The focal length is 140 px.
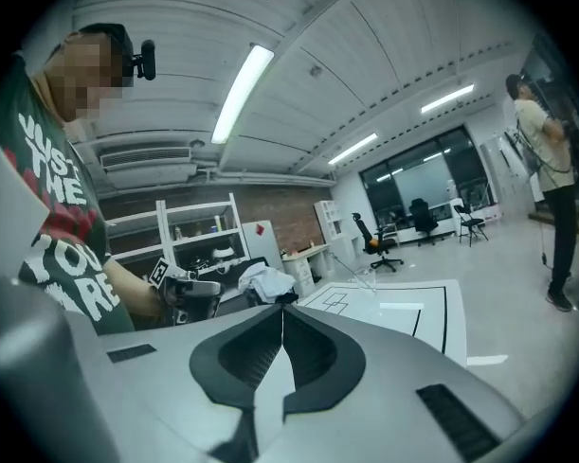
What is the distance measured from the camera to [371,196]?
4.382m

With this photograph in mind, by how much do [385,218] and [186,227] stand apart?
525.2cm

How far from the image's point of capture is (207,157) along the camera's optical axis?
2.239 meters

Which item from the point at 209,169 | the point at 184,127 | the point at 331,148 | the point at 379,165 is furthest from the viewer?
the point at 379,165

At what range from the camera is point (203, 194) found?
2.435 metres

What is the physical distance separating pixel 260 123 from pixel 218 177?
3.897 feet

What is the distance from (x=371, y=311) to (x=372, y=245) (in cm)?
253.6

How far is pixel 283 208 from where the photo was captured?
358.0cm

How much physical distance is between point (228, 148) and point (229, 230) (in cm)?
130.4

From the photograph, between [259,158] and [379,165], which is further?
[379,165]

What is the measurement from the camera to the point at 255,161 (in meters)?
2.964

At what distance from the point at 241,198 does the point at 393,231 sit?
4.281 m

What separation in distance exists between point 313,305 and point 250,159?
3056mm

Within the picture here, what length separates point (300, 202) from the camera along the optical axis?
402.1 cm

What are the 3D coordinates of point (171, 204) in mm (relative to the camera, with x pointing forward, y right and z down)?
(2054, -2036, -487)

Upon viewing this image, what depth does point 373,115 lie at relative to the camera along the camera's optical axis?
6.500ft

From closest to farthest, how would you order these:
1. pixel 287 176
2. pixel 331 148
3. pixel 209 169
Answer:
pixel 209 169, pixel 331 148, pixel 287 176

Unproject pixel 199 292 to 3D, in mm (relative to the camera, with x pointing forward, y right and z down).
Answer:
(236, -172, 117)

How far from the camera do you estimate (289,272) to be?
2.791 metres

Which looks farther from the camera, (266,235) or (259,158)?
(259,158)

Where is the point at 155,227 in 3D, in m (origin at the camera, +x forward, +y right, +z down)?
(1.772, -2.109, -0.068)

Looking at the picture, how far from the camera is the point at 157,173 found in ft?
5.267
